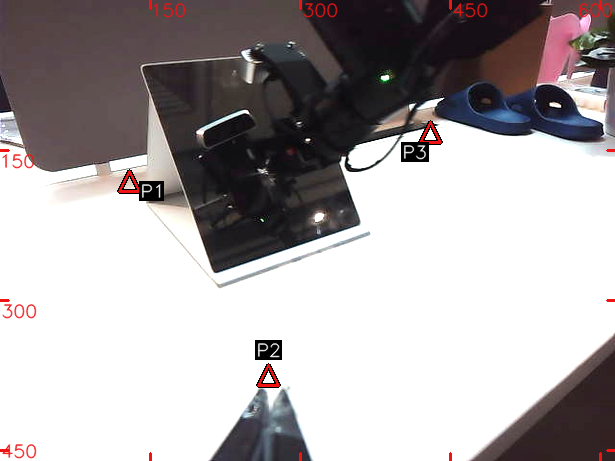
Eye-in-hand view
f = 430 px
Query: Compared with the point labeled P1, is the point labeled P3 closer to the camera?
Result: No
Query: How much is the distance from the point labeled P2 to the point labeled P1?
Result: It comes to 0.483 m.
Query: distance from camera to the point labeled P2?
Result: Close to 0.322 m.
